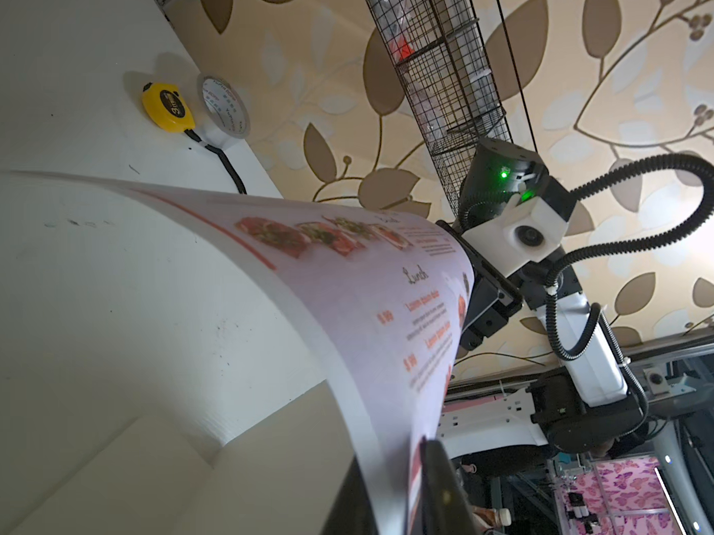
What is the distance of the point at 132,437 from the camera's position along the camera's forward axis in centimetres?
36.6

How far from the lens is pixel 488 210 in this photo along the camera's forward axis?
29.9 centimetres

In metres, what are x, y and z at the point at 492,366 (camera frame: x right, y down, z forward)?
(0.372, 0.253, 0.888)

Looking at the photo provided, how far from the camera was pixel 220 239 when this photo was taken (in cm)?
7.3

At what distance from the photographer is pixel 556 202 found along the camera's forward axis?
0.224m

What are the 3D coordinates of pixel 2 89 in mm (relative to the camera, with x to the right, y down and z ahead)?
(-331, -159, 371)

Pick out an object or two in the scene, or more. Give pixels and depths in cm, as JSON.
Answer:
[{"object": "yellow tape measure", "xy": [165, 108], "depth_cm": 49.0}]

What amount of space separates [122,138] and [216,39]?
30.3 cm

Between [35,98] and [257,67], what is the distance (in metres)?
0.348

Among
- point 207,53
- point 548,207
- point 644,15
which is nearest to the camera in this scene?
point 548,207

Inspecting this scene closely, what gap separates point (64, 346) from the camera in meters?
0.347

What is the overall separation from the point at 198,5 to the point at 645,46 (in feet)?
2.418

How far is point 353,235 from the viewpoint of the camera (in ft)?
0.377

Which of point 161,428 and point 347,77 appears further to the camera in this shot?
point 347,77

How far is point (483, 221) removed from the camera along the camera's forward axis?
0.302m

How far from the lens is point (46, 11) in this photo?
1.405ft

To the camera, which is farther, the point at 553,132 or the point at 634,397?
the point at 553,132

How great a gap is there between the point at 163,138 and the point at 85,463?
1.212 ft
